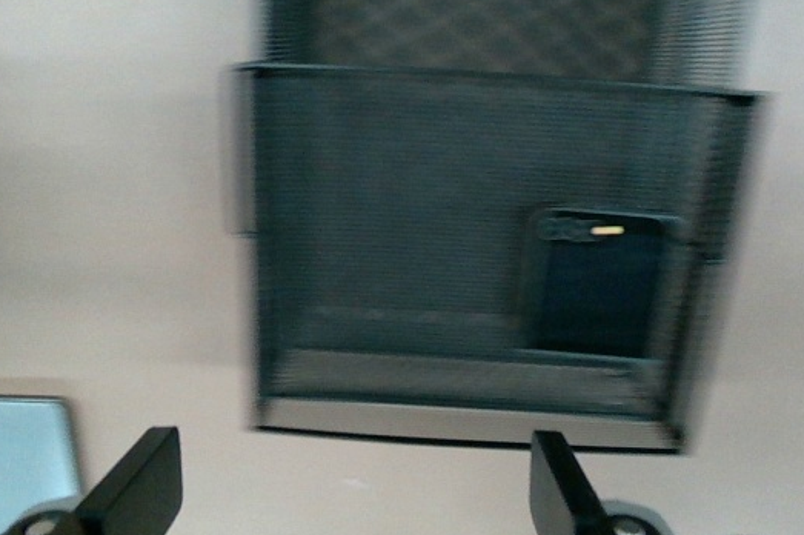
How far is the small squarish black phone located at x=597, y=289 from the tool's pointing line, up or down, in the wrist camera image? I need it in centimeters. -> up by 1
sideways offset the small squarish black phone located at x=597, y=289 vs gripper
I need it in centimeters. -> right by 12
how far do I still have to push forward to be even with the small squarish black phone located at x=597, y=289
I need it in centimeters. Just the number. -> 15
